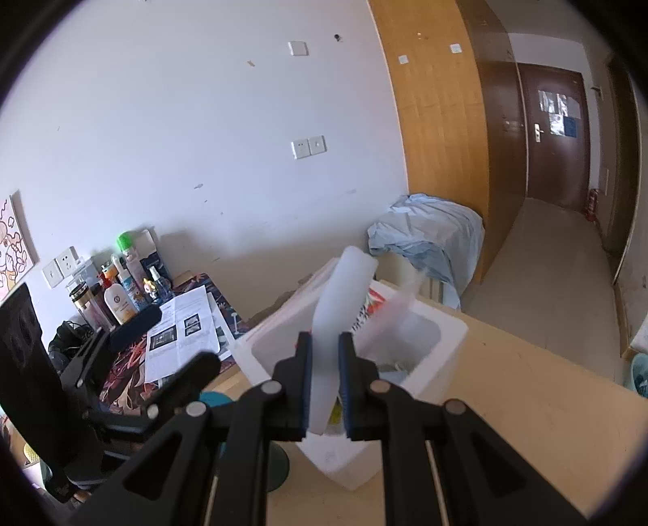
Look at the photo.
The spot at pixel (447, 226) sits 119.2 cm from the camera.
Of the spot at pixel (364, 486) and the spot at pixel (436, 207), the camera is farther from the spot at pixel (436, 207).
Of the spot at pixel (441, 408) and the spot at pixel (480, 396), the one farther from the camera is the spot at pixel (480, 396).
The spot at pixel (153, 286) sits 66.1 cm from the camera.
The spot at pixel (447, 226) lies at a distance from the spot at pixel (480, 396) of about 110.3 cm.
As the crow flies, the spot at pixel (280, 244) to the spot at pixel (436, 207) is 95.6 cm.
The camera is separated from the spot at pixel (280, 244) by 111.8 cm.
